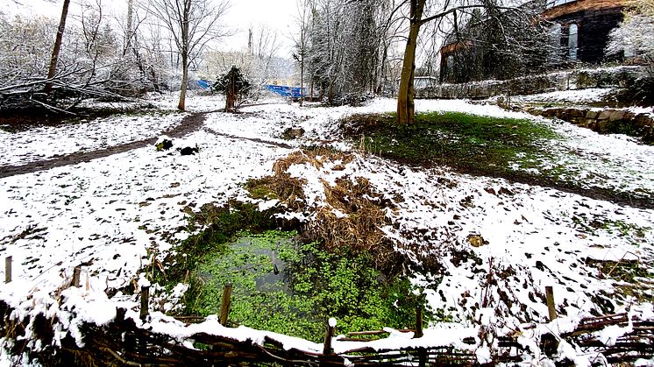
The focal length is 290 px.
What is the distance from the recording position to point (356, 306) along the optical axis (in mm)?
3561

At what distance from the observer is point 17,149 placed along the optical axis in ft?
25.5

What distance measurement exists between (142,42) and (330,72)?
554 inches

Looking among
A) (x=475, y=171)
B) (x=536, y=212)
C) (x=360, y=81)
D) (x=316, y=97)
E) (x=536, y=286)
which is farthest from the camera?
(x=316, y=97)

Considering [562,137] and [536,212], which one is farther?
[562,137]

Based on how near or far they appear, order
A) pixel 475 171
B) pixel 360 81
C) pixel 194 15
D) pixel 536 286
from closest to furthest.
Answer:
pixel 536 286 < pixel 475 171 < pixel 360 81 < pixel 194 15

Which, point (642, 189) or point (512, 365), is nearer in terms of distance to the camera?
point (512, 365)

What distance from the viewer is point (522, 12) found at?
29.5 ft

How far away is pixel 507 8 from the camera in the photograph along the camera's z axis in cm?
870

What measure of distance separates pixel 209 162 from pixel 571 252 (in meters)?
7.58

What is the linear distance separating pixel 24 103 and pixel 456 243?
53.8ft

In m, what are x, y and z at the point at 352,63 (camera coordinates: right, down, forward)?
(0.94, -4.37, 10.65)

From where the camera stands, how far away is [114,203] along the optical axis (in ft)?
16.9

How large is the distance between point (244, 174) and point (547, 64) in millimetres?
18609

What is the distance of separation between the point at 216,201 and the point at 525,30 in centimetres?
1036

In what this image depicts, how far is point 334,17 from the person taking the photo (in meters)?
11.0

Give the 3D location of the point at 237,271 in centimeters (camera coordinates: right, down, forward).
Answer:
(-123, 121, 402)

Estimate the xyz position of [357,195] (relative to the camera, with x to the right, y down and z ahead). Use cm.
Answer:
(62, 25, 601)

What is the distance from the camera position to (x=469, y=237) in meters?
4.69

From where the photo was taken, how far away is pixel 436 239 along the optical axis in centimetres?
473

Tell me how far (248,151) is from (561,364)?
27.2 ft

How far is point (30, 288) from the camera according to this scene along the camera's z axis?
6.32ft

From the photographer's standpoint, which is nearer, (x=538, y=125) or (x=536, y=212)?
(x=536, y=212)
